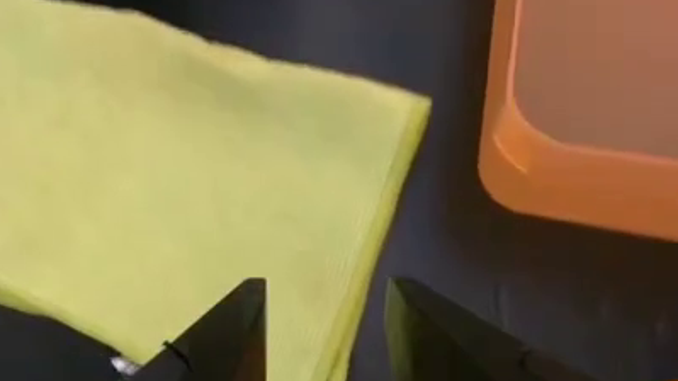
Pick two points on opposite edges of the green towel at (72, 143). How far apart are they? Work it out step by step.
True size: about 14.6 cm
Opposite edges: (24, 310), (111, 11)
Size in pixels = sqrt((111 - 24)^2 + (310 - 11)^2) = 311 px
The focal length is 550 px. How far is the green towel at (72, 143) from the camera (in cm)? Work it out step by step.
Distance = focal length * true size / size in pixels = 550 * 14.6 / 311 = 25.8 cm
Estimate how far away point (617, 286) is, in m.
0.209
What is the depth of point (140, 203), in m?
0.231
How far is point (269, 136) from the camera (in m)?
0.236
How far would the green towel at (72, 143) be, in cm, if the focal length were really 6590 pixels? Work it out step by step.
Distance = focal length * true size / size in pixels = 6590 * 14.6 / 311 = 309.4 cm
